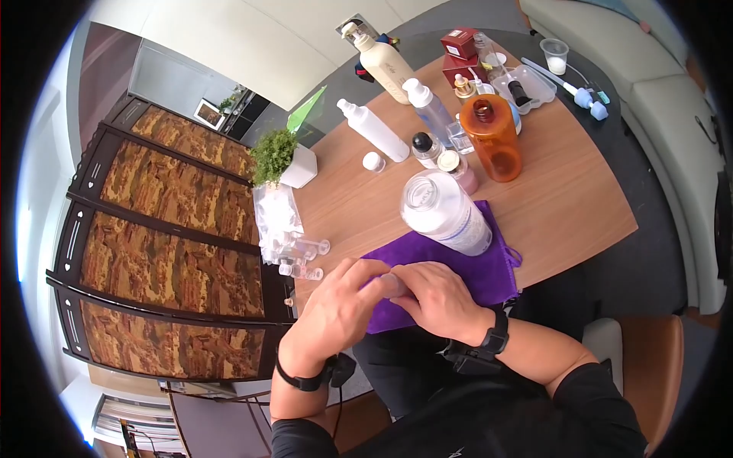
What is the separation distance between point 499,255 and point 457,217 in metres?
0.16

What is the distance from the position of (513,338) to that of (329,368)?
254 mm

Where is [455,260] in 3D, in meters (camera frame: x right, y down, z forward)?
(0.124, 0.055, 0.352)

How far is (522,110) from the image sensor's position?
31.1 cm

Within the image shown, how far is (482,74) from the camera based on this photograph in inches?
14.58

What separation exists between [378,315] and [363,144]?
393 mm

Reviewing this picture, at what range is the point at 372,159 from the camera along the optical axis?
486mm

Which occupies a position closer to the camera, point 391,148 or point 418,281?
point 418,281

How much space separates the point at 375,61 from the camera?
374 mm

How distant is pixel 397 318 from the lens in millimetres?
391

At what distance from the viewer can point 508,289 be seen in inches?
11.63

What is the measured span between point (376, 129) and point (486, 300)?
1.101 ft

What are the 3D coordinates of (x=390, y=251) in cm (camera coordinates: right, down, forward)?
(2.7, 4.8, 43.6)

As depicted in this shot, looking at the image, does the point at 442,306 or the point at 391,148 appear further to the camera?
the point at 391,148

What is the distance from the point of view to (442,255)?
367 mm

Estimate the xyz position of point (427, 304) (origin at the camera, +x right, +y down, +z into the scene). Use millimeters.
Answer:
(67, 103, 291)

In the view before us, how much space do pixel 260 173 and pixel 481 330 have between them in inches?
23.38

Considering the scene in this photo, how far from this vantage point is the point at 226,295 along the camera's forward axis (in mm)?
1076

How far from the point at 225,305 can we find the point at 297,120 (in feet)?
6.36

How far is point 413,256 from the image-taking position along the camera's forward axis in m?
0.40
